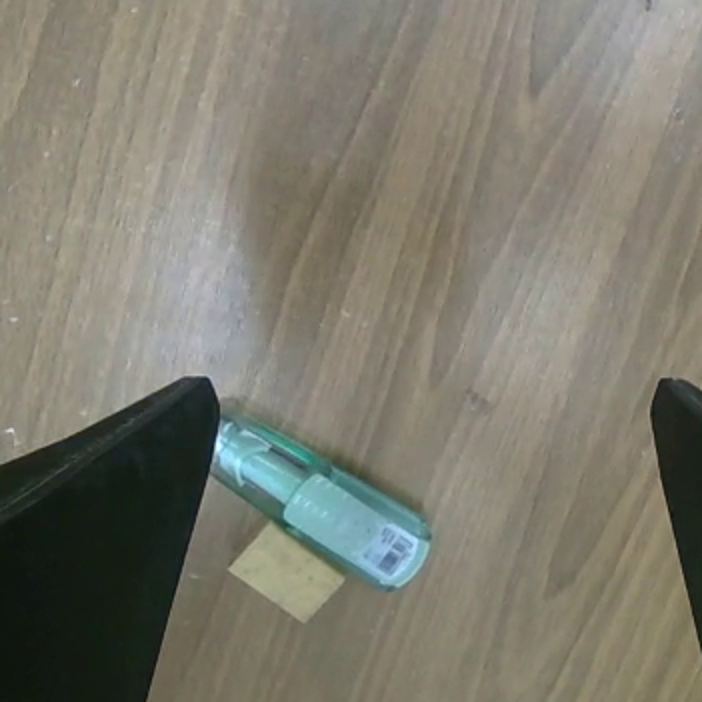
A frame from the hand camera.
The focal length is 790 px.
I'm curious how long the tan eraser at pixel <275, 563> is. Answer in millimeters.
~32 millimeters.
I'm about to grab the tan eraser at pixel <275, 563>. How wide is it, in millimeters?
~21 millimeters.
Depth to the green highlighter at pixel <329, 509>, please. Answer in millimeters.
~250 millimeters.
